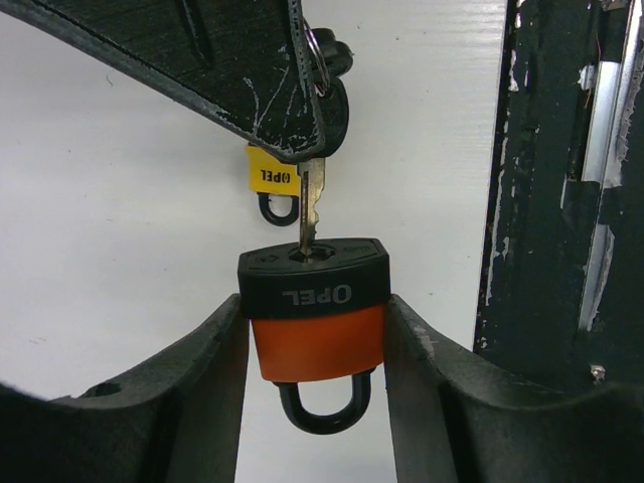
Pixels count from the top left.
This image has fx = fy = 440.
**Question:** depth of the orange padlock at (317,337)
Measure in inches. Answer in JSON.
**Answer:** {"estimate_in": 5.1}

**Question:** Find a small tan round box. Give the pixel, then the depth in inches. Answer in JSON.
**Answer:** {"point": null, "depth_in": null}

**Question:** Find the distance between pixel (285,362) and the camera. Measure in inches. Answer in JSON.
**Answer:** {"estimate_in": 5.2}

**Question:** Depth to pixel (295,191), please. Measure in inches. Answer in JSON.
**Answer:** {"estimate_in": 12.2}

